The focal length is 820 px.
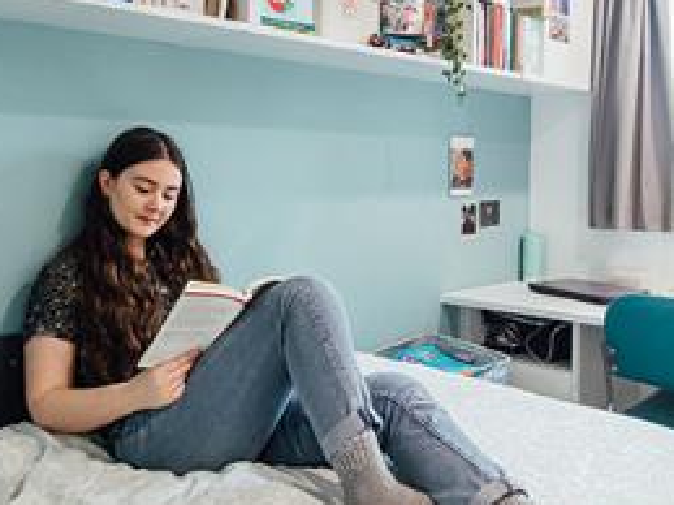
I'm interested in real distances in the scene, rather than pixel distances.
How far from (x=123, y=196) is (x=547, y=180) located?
6.43ft

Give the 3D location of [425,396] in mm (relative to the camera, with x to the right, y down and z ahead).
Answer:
(168, 262, 1551)

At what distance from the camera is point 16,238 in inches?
69.4

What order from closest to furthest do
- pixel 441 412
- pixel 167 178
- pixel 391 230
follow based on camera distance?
pixel 441 412, pixel 167 178, pixel 391 230

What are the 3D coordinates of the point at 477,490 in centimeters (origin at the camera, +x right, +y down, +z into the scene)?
(23, 37, 133)

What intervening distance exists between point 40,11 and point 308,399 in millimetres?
926

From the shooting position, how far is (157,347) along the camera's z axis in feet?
5.26

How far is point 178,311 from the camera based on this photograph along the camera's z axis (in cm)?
158

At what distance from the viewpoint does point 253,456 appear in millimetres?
1599

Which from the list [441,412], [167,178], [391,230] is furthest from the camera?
[391,230]

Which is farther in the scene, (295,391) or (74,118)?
(74,118)

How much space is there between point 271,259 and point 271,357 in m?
0.77

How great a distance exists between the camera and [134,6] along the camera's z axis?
1.59m

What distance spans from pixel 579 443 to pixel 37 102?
4.30ft

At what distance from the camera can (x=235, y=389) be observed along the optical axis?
5.05 ft

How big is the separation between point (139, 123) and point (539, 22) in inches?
58.9

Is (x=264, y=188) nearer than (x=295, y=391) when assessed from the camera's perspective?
No

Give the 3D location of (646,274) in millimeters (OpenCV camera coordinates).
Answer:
(1158, 74, 3025)

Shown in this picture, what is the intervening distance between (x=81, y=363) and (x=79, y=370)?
0.02m

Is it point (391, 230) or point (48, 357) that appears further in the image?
point (391, 230)

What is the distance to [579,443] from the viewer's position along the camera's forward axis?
1.61 m

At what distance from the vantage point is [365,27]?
6.98ft

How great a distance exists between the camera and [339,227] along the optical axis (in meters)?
2.48
